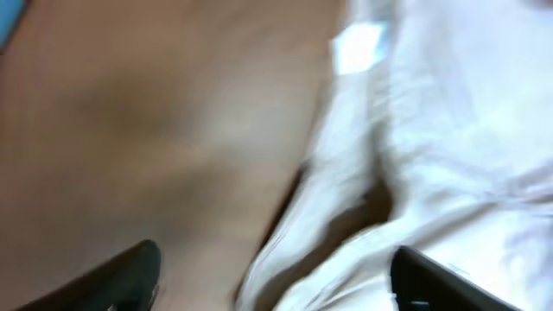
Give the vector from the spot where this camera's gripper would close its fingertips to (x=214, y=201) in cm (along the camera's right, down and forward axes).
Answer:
(-5.5, 0.7, 15.4)

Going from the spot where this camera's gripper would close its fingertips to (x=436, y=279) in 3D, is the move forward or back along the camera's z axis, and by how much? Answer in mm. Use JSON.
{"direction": "back", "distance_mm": 26}

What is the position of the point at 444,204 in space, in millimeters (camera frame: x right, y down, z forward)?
(197, 57, 327)

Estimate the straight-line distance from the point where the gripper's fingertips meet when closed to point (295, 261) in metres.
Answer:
0.198

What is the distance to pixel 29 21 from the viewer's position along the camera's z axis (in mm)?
197

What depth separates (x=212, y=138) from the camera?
0.243 m

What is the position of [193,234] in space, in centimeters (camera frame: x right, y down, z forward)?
(-7.4, 6.9, 24.8)

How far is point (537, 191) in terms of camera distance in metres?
0.371

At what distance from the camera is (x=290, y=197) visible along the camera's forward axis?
10.63 inches

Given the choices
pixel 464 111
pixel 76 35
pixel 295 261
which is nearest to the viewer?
pixel 76 35

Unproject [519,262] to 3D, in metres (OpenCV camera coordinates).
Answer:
(0.329, 0.144, 0.377)

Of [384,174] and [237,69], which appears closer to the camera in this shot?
[237,69]

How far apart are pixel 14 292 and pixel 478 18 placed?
0.507m

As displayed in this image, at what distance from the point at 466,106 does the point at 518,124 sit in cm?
9.0

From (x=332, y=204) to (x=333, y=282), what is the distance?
0.085 m

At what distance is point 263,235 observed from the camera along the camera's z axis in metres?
0.266

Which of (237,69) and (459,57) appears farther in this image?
(459,57)

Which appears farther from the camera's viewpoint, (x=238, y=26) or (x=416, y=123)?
(x=416, y=123)

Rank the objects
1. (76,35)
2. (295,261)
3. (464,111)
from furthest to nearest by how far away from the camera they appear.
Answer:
1. (464,111)
2. (295,261)
3. (76,35)

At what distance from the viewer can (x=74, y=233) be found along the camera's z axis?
220mm

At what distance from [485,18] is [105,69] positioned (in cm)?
39.0

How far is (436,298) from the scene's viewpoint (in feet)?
0.227

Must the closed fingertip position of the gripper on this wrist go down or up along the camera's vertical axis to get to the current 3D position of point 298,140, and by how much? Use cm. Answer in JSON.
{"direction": "up", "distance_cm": 4.9}

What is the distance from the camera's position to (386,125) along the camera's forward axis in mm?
292

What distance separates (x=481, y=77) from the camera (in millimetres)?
322

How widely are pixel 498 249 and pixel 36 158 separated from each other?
508 millimetres

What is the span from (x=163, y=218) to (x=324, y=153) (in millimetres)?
158
